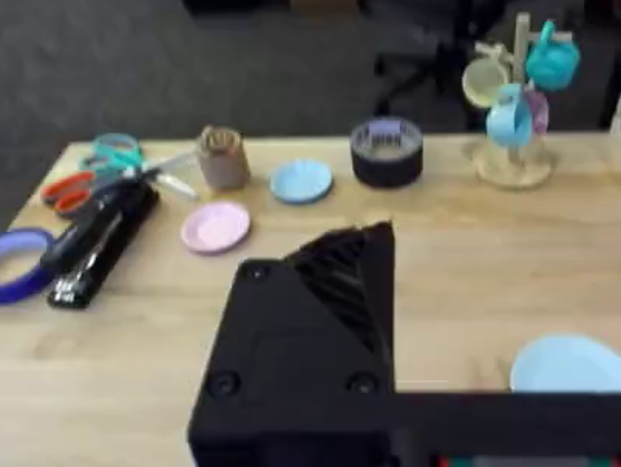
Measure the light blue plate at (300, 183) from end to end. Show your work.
True span: about 7.8 cm
Endpoints: (271, 181), (331, 181)
Apparent span = 331 - 271 = 60 px
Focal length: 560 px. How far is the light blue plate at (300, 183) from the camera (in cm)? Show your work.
Depth = focal length * true span / apparent span = 560 * 7.8 / 60 = 72.8 cm
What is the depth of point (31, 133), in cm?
246.9
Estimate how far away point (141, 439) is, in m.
0.49
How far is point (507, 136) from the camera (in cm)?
64.2
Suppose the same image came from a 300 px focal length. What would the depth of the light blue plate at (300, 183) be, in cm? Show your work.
Depth = focal length * true span / apparent span = 300 * 7.8 / 60 = 39.0 cm
